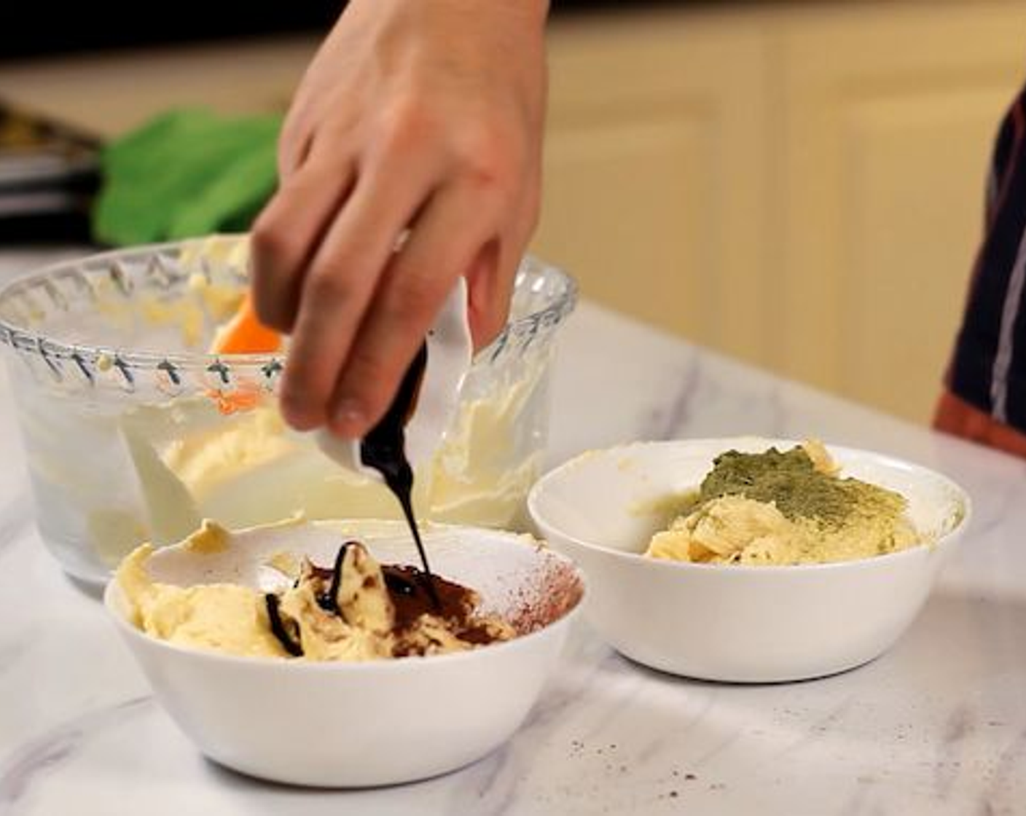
* **lens-to-white ceramic bowl at column 371, row 693 distance:** 3.8 feet
* **lens-to-spot at pixel column 999, row 669 distance:** 4.2 feet
* **lens-to-spot at pixel column 936, row 493 distance:** 4.4 feet
* **lens-to-spot at pixel column 82, row 544 distance:** 4.5 feet
* **lens-to-spot at pixel column 333, row 133 distance:** 3.8 feet
* **the white ceramic bowl at column 371, row 693 ↔ the spot at pixel column 936, row 493 distance:** 0.9 feet
* **estimated 3D distance, the spot at pixel column 999, row 669 to the spot at pixel column 333, row 133:** 1.1 feet
